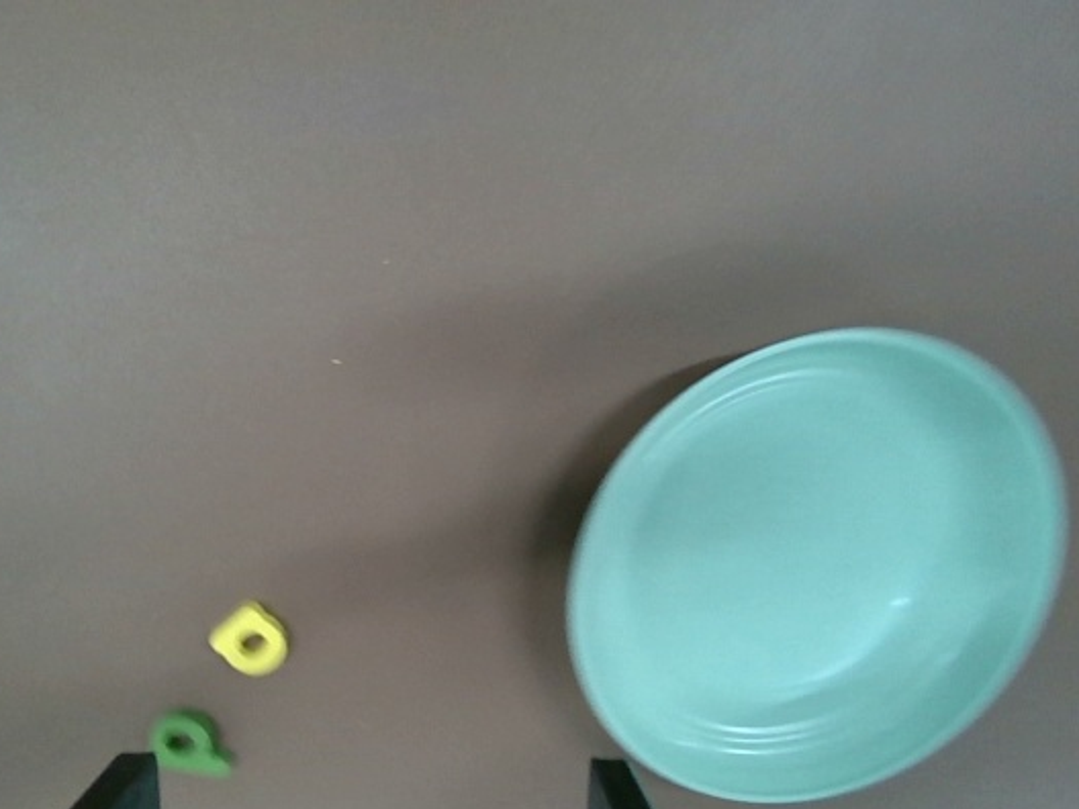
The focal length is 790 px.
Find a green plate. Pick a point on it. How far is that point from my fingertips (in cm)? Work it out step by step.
Where the fingertips would meet: at (380, 781), depth ≈ 16.4 cm
Green plate: at (820, 556), depth ≈ 32.8 cm
Forward = object depth - fingertip depth = 32.8 - 16.4 = 16.4 cm
Right of the fingertips ≈ 17.3 cm
Down from the fingertips ≈ -3.3 cm
Distance = √(forward² + right² + down²) = √(16.4² + 17.3² + (-3.3)²) = 24.1 cm
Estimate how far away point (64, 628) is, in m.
0.313
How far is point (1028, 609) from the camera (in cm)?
32.1
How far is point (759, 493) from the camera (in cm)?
31.7
